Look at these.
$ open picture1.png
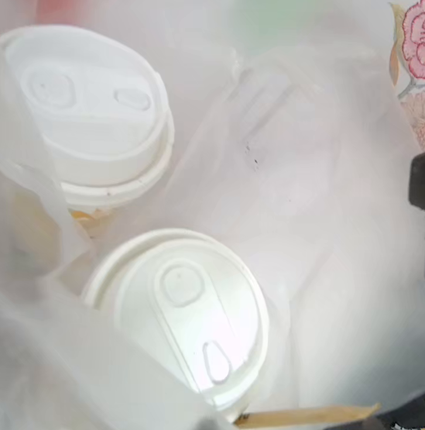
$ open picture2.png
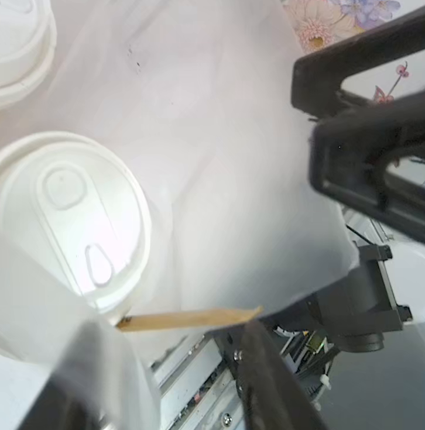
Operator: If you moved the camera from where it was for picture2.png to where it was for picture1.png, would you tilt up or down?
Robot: Up.
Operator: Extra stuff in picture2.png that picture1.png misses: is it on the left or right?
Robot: Right.
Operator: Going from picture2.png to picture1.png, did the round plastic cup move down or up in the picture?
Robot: Down.
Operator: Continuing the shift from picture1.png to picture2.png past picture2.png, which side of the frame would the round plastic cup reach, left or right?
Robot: Left.
